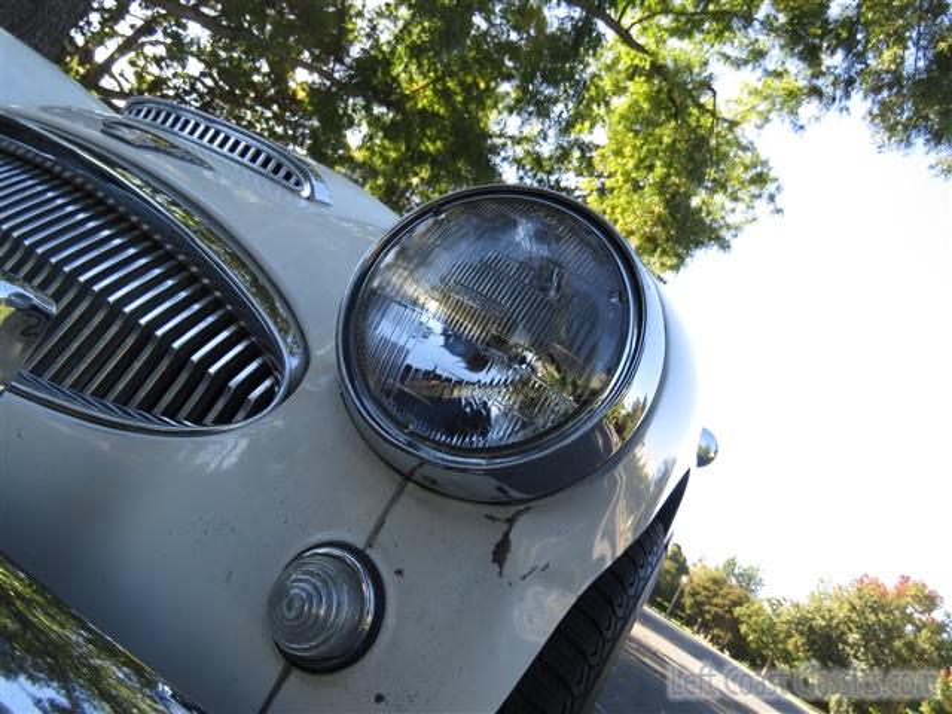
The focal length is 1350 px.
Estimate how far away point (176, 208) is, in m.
0.98
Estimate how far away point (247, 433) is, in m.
0.81
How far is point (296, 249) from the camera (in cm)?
98.1
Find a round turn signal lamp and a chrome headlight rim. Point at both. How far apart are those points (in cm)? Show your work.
Round turn signal lamp: pixel (326, 609), depth: about 73.5 cm
Chrome headlight rim: pixel (557, 444), depth: about 75.6 cm
Difference in the image plane: about 15.5 cm
Depth difference = 75.6 - 73.5 = 2.1 cm
Distance = sqrt(difference in the image plane^2 + depth difference^2) = sqrt(15.5^2 + 2.1^2) = 15.6 cm
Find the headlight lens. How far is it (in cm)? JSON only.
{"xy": [490, 330], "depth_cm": 79.1}
